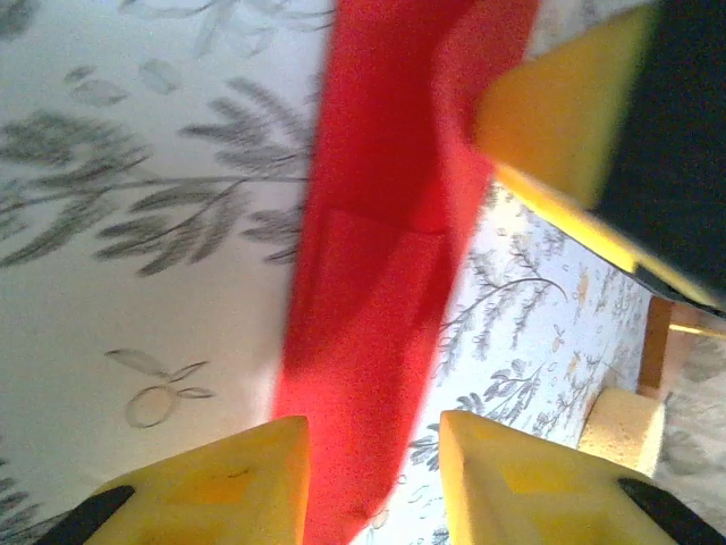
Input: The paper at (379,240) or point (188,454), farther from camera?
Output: The paper at (379,240)
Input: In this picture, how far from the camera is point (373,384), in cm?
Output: 11.7 centimeters
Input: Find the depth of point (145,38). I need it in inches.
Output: 2.8 inches
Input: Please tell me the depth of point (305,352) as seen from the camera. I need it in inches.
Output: 4.1 inches
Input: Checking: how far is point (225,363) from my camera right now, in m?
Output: 0.091 meters
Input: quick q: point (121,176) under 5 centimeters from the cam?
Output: No
